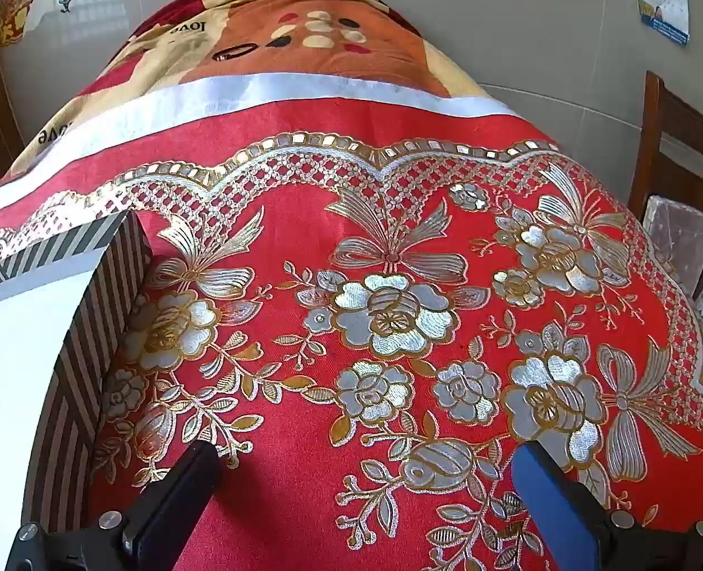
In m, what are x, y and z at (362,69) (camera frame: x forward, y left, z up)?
(0.254, -0.008, 0.186)

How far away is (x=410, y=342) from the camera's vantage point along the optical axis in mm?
138

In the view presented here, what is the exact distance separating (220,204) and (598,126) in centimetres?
73.9

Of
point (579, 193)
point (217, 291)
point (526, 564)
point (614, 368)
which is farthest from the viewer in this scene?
point (579, 193)

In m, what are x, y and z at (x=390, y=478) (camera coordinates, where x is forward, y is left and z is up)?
(0.099, -0.013, -0.062)

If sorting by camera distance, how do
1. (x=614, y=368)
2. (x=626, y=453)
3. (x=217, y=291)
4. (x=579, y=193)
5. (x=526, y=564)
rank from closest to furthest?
(x=526, y=564) → (x=626, y=453) → (x=614, y=368) → (x=217, y=291) → (x=579, y=193)

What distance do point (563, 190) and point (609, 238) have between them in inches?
1.70

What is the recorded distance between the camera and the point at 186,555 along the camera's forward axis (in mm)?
79

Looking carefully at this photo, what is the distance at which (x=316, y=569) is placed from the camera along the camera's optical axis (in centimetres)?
7.8

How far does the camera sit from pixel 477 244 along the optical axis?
17.6 cm

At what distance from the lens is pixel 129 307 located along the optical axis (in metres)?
0.15

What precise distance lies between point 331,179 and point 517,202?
0.368 ft

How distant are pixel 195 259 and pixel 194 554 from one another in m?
0.15

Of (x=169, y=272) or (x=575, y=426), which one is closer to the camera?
(x=575, y=426)

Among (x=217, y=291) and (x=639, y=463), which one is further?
(x=217, y=291)

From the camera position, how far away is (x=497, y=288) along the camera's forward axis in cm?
15.6

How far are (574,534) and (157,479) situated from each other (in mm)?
136

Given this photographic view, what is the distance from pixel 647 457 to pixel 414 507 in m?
0.10

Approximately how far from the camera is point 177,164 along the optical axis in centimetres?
21.1

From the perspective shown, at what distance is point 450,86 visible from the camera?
0.30m

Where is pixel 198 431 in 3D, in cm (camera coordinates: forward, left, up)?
(11.2, 5.8, -5.2)

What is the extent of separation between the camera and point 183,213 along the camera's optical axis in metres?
0.20

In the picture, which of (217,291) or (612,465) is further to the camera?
(217,291)
